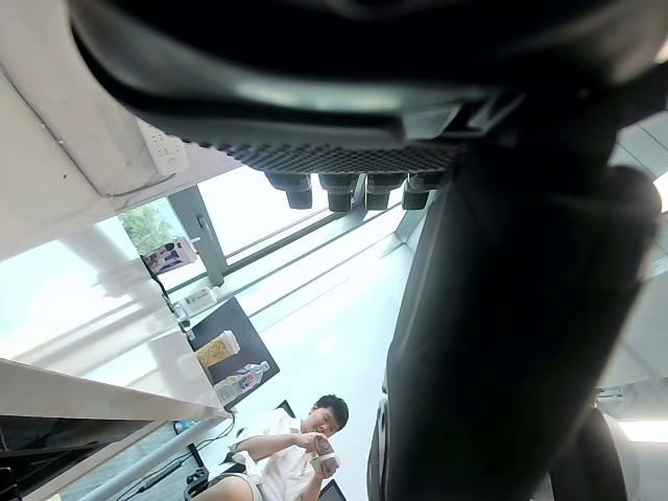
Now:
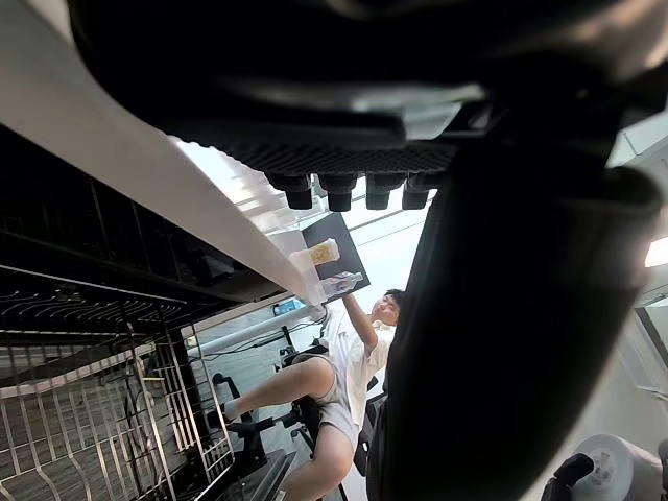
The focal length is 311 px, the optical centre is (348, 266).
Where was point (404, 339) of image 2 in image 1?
on the gripper
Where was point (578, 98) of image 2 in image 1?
on the gripper
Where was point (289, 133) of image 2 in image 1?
on the gripper
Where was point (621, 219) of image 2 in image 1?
on the gripper
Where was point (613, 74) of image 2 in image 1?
on the gripper
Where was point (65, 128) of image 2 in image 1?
out of view
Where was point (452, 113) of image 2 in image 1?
on the gripper
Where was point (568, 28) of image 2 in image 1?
on the gripper
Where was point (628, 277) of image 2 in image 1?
on the gripper
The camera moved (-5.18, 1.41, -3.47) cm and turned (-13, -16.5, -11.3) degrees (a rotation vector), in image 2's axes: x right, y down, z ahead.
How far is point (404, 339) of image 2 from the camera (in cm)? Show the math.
Same point in image 1: it moves with the camera, so can't triangulate
Estimated depth ≈ 6.9 cm
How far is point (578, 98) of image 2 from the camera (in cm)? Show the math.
Same point in image 1: it moves with the camera, so can't triangulate
Estimated depth ≈ 4.7 cm
